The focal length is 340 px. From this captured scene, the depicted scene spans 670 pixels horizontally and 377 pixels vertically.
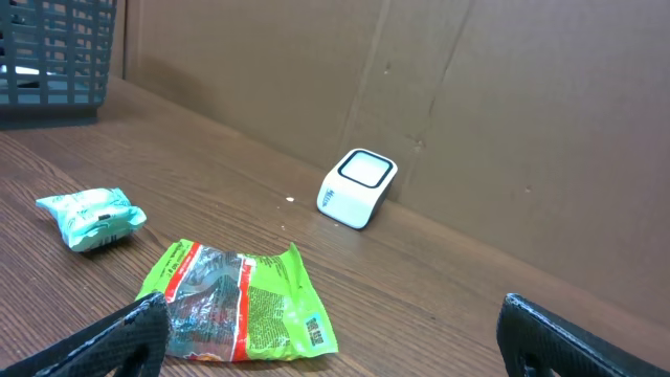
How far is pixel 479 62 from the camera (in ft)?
1.776

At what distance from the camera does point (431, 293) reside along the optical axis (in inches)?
16.92

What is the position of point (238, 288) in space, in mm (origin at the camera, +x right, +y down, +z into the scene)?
(-83, 90, 302)

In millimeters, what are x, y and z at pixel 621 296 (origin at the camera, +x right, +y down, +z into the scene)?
(451, 171, 524)

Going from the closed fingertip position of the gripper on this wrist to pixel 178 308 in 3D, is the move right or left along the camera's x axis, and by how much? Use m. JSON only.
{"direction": "left", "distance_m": 0.125}

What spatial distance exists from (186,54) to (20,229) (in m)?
0.612

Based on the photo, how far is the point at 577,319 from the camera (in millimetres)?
460

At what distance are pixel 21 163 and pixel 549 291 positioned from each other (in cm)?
77.1

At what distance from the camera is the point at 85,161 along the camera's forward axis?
49.9 centimetres

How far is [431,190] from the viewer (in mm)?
624

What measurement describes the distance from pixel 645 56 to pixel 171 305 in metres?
0.637

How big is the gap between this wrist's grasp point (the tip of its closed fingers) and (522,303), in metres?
0.049

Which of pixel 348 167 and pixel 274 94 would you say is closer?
pixel 348 167

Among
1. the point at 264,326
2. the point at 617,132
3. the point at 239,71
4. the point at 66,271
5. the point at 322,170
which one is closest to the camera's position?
the point at 264,326

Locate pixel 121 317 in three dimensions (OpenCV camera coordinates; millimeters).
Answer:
(-47, 29, 75)

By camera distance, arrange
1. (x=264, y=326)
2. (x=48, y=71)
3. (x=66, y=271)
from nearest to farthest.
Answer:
(x=264, y=326) < (x=66, y=271) < (x=48, y=71)

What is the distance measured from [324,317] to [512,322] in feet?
0.809

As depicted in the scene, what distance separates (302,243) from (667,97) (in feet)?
1.718

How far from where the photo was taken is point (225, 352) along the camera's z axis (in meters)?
0.265

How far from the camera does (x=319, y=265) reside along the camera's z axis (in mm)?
421

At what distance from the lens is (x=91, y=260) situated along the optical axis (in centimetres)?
33.6

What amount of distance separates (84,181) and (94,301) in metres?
0.227

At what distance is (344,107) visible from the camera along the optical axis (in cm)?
66.8

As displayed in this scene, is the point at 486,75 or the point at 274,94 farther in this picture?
the point at 274,94

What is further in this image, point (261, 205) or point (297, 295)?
point (261, 205)

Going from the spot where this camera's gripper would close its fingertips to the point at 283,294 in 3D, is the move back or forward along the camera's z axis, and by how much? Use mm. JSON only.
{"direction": "forward", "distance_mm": 229}

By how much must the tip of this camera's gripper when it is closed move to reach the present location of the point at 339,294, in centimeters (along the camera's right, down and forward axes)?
(0.9, 8.7, 28.9)
